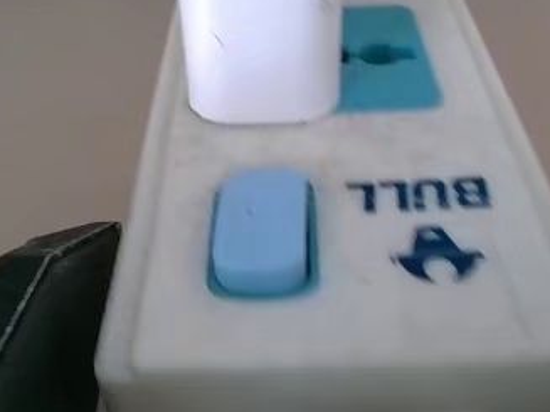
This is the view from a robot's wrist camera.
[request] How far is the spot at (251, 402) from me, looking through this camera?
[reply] roughly 70 millimeters
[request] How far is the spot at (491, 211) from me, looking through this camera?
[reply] roughly 80 millimeters
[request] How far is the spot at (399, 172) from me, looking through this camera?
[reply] roughly 85 millimeters
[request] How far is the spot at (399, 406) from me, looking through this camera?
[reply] roughly 70 millimeters
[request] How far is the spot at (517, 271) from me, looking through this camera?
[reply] roughly 73 millimeters
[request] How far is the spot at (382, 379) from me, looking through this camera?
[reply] roughly 68 millimeters
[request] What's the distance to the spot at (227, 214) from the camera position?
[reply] roughly 77 millimeters
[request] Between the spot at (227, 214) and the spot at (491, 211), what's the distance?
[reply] roughly 32 millimeters
